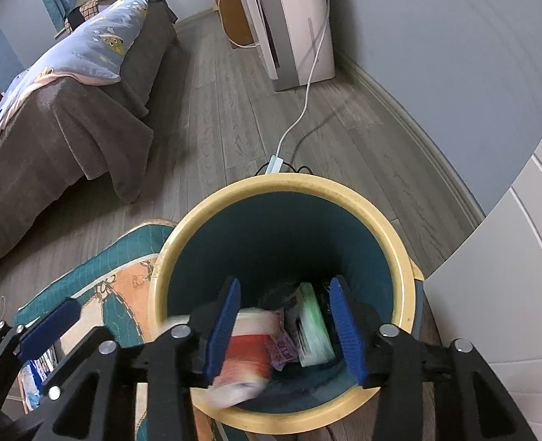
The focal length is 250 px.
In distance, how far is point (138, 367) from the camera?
64 millimetres

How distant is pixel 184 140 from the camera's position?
82.0 centimetres

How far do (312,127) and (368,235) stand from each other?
0.539 m

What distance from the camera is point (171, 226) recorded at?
1.184 ft

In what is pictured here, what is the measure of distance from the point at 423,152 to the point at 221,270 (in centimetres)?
53.1

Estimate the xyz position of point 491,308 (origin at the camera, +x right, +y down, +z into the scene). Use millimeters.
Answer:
(255, 104, 198)

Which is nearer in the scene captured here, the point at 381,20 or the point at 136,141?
the point at 381,20

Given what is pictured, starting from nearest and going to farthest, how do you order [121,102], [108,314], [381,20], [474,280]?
1. [474,280]
2. [108,314]
3. [381,20]
4. [121,102]

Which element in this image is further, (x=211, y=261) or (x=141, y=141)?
(x=141, y=141)

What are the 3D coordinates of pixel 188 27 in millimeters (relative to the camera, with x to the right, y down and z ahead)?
(-897, -2009, 1975)

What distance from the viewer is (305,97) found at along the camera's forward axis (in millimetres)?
781

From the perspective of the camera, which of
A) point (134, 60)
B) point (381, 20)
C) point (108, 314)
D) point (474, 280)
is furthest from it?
point (134, 60)

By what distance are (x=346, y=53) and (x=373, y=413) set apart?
3.386 feet

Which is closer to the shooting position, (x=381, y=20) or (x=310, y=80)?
(x=381, y=20)

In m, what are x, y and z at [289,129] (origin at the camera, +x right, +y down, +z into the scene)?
(0.053, -0.268, 0.713)

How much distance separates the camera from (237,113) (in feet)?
2.699

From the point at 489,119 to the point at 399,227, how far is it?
0.294 metres

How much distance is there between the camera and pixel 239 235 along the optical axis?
0.320 meters

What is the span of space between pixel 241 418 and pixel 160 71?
1.765 metres

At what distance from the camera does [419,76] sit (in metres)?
0.426

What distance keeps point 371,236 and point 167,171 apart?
70.2 cm

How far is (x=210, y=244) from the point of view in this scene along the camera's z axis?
0.300 metres

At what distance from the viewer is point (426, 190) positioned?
0.510m
